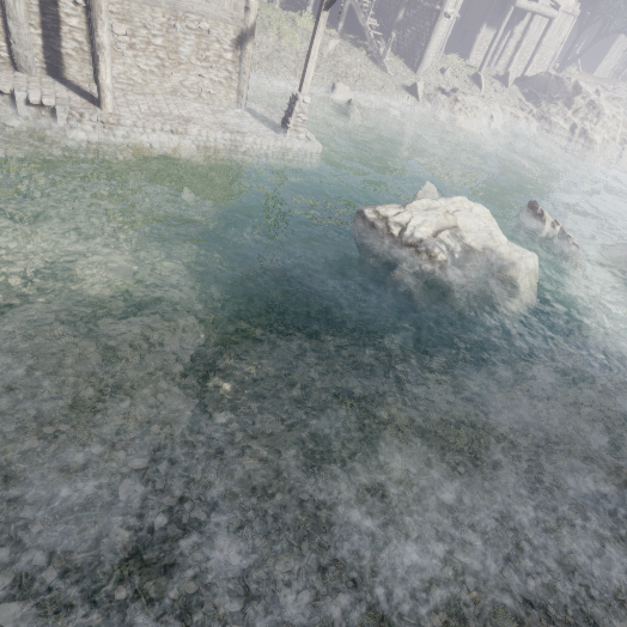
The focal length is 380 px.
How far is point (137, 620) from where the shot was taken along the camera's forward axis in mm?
4762

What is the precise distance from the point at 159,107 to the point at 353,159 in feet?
26.5

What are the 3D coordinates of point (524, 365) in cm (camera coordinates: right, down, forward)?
(591, 145, 1054)

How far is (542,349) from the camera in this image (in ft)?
37.0

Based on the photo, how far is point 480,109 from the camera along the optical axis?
23724 mm

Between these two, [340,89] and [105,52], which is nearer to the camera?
[105,52]

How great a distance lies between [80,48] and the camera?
1251 cm

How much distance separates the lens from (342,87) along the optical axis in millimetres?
20537

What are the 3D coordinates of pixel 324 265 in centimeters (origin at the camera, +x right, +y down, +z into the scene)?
(36, -147, 1157)

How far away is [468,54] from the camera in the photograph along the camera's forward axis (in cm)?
3009

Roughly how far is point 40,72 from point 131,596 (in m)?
15.1

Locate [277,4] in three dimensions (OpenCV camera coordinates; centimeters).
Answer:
(-234, -2013, 2485)

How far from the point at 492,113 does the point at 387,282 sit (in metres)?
21.2

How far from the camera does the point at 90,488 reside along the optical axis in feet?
18.9

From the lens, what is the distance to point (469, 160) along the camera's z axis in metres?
21.1

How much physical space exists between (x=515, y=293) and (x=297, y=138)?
10138 mm

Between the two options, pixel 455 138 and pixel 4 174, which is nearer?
pixel 4 174

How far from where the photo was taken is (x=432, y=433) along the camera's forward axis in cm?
796

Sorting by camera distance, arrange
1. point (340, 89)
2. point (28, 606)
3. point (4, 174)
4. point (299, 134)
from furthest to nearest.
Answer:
point (340, 89)
point (299, 134)
point (4, 174)
point (28, 606)

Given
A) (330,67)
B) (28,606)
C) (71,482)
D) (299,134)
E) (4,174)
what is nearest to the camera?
(28,606)

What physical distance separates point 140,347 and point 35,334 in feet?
6.24

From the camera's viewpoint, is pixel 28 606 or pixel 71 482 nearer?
pixel 28 606

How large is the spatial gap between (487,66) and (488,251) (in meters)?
28.3
